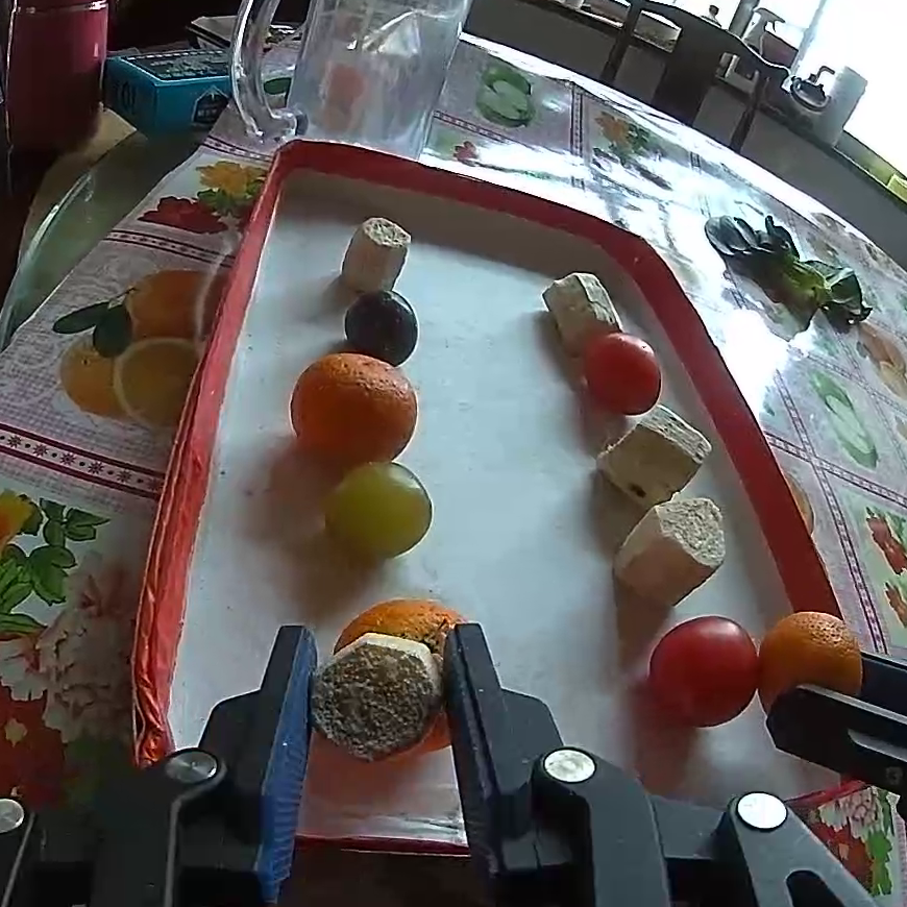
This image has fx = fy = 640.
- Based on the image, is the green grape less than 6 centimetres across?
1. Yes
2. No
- 1
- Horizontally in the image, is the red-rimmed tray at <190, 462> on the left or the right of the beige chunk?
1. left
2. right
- 1
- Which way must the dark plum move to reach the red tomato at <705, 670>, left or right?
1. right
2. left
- 1
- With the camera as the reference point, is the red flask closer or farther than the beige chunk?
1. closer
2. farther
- 2
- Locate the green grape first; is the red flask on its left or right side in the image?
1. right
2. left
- 2
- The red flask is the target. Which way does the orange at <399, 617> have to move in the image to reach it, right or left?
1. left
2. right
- 1
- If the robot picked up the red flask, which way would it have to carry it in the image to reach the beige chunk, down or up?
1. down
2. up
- 1
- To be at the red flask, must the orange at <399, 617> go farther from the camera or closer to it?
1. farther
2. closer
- 1
